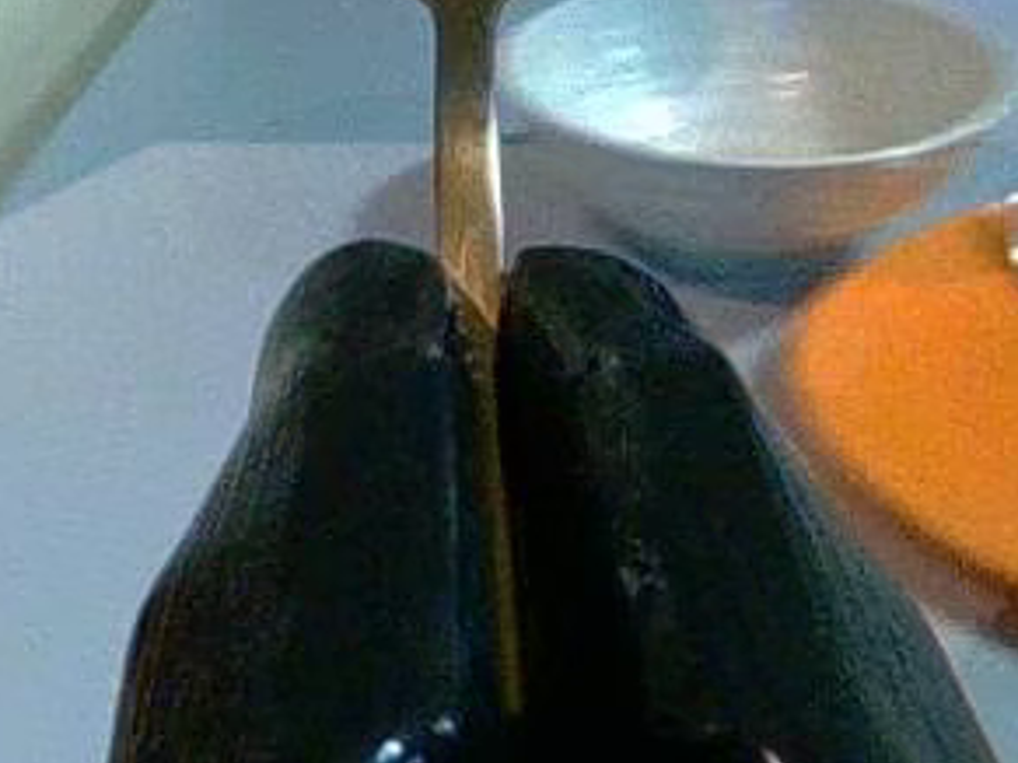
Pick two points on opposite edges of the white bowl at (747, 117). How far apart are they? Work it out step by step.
True size ≈ 13.7 cm
Edge pixels: (522, 117), (1002, 117)
Apparent size = 1002 − 522 = 480 px
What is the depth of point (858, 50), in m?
0.489
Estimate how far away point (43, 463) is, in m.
0.400
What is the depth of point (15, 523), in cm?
38.0
